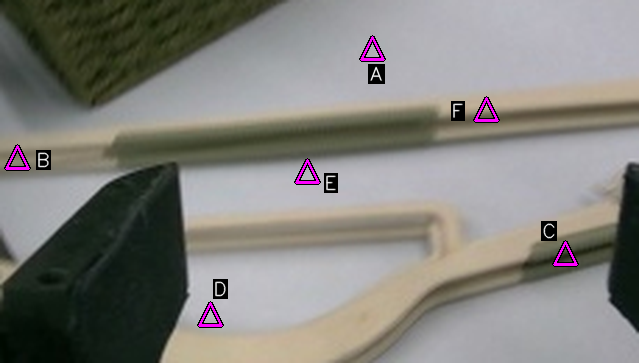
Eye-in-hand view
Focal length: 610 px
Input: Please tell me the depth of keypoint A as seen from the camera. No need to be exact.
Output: approx. 33 cm
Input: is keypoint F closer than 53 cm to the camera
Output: yep
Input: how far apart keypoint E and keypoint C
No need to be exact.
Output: approx. 11 cm
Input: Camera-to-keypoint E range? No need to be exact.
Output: approx. 28 cm
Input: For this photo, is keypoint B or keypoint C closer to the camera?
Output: keypoint C
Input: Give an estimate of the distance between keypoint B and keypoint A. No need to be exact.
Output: approx. 19 cm
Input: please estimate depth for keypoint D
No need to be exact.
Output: approx. 23 cm
